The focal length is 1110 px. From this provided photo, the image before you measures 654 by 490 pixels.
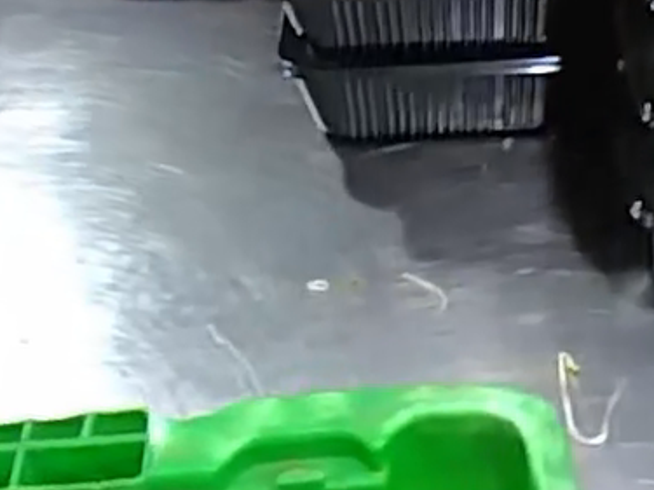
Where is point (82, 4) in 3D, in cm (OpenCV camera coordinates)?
(-17.5, -17.3, 80.3)

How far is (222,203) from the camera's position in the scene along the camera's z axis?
0.649 metres

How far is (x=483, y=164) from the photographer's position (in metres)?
0.646

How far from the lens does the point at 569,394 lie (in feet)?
1.708

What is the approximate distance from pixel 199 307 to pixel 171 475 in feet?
0.595

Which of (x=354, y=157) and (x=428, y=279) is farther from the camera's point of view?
(x=354, y=157)

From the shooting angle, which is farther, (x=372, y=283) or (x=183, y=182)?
(x=183, y=182)

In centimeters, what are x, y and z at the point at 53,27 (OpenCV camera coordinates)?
(-19.2, -15.4, 78.9)

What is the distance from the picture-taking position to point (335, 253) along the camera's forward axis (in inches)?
23.65

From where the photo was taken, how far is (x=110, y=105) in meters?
0.724

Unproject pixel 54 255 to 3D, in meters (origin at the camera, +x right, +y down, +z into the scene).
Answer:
(-0.148, 0.004, 0.627)

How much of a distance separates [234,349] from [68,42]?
31.3 cm

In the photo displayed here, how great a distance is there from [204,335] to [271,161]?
13.4cm

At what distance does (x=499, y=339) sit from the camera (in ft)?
1.788

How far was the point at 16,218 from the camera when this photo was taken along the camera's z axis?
2.151 ft

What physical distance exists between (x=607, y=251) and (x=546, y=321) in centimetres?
5.7

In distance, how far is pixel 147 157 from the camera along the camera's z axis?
0.684 meters

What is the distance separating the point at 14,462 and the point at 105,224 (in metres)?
0.232

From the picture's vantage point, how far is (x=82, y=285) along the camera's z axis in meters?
0.608

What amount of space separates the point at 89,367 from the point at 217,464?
6.95 inches
